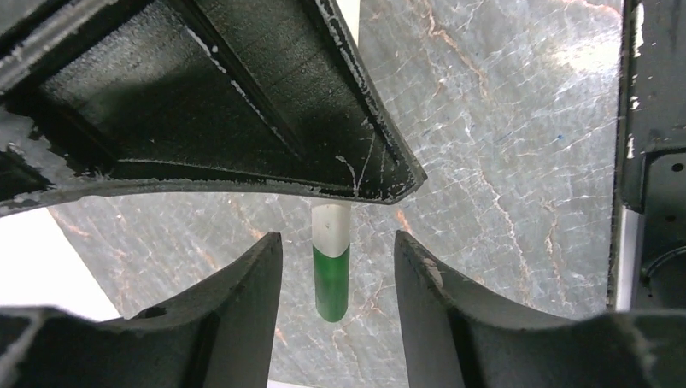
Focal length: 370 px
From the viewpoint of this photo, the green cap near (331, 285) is 5.3 inches away.
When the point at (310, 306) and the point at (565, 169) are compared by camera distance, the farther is the point at (310, 306).
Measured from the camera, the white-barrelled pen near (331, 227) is 4.6 inches away.
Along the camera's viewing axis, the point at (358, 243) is 14.8 inches out.
